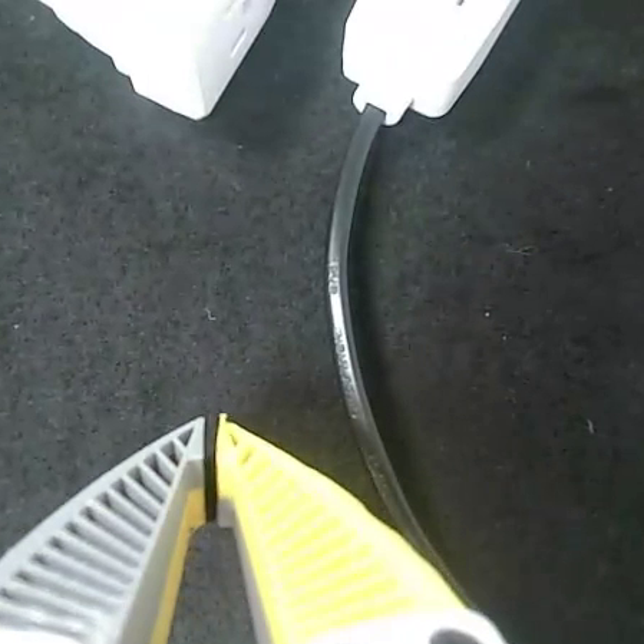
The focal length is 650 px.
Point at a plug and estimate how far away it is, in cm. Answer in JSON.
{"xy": [413, 53], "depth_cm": 13.6}
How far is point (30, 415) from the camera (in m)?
0.150
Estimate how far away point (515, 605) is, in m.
0.133
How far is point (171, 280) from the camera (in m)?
0.153
